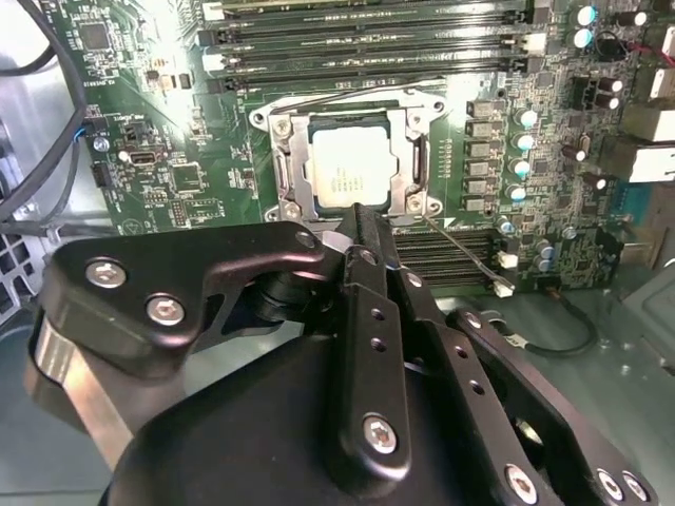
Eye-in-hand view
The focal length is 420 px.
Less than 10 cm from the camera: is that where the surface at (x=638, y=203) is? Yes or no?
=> No.
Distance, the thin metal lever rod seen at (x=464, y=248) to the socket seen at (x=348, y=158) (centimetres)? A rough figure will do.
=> Somewhere around 9 cm.
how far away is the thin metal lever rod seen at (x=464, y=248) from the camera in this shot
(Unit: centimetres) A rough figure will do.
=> The thin metal lever rod seen at (x=464, y=248) sits about 26 cm away.
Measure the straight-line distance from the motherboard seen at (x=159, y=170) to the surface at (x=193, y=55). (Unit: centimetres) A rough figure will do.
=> It comes to 7 cm.
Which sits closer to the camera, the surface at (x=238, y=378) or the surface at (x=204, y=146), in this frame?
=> The surface at (x=238, y=378).
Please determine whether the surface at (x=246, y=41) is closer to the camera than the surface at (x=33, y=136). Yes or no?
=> Yes.
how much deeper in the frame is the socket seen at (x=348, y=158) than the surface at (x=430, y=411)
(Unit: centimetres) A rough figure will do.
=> The socket seen at (x=348, y=158) sits 14 cm further back.
